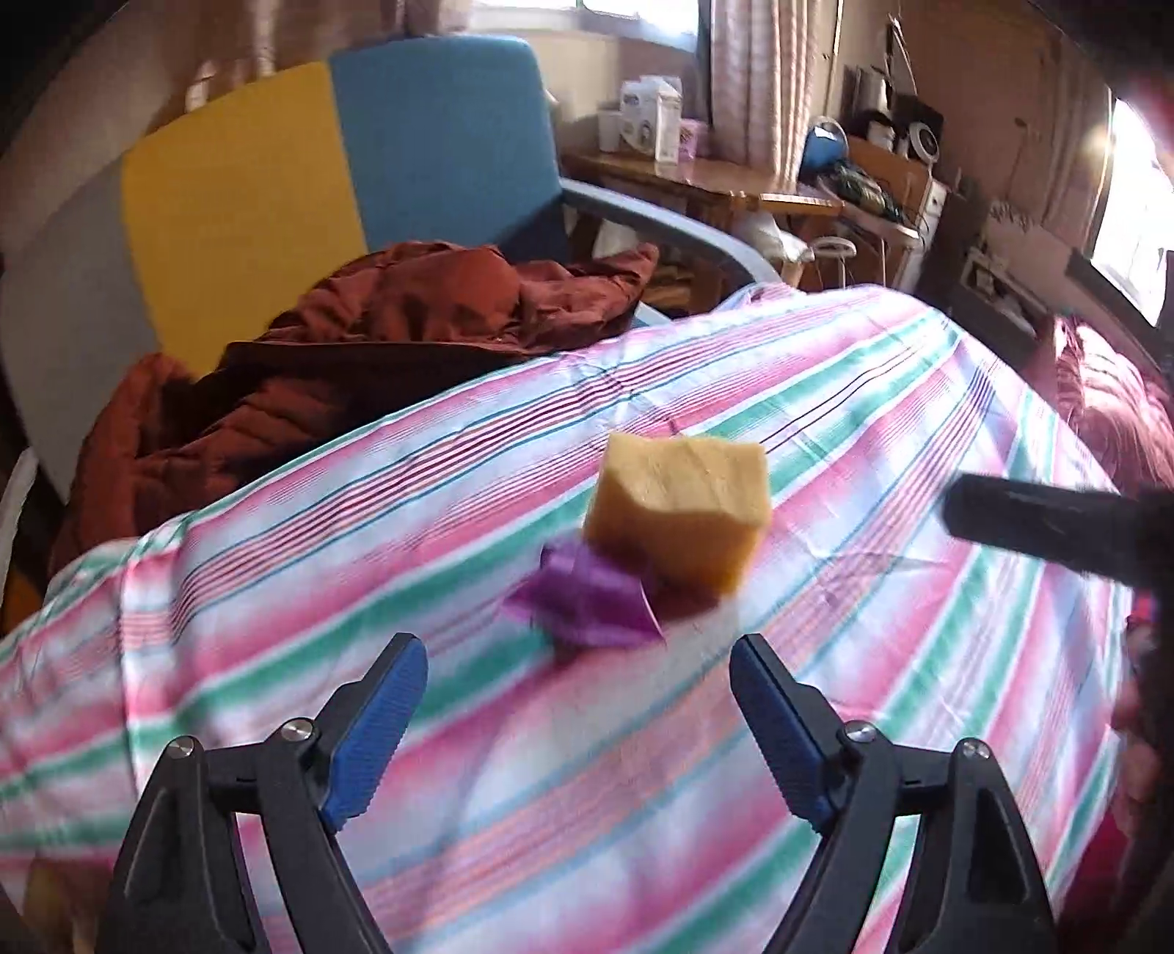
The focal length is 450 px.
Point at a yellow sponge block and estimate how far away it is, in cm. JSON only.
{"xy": [687, 505], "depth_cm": 15.6}
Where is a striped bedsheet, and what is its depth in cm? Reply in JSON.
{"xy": [560, 803], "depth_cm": 13.9}
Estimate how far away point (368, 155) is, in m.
0.482
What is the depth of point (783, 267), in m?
0.812
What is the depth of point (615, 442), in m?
0.170
